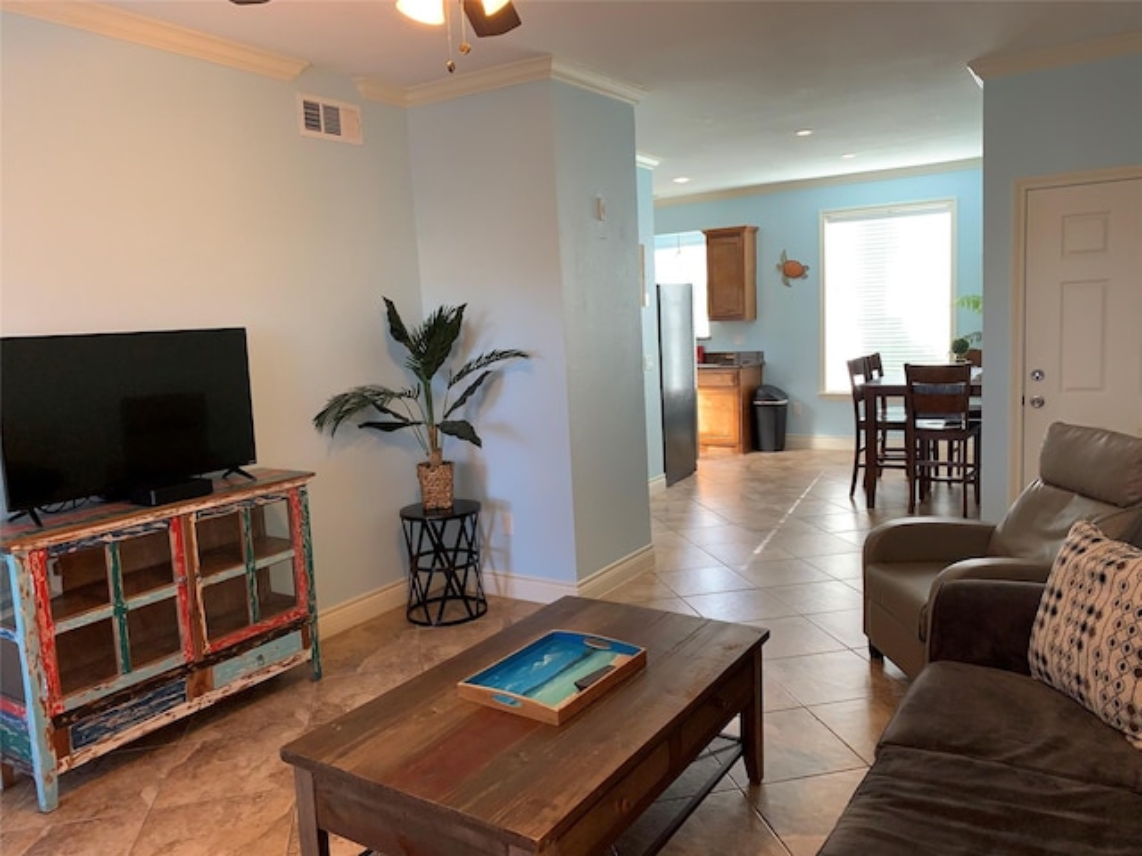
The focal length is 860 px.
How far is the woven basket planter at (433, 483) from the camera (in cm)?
397.7
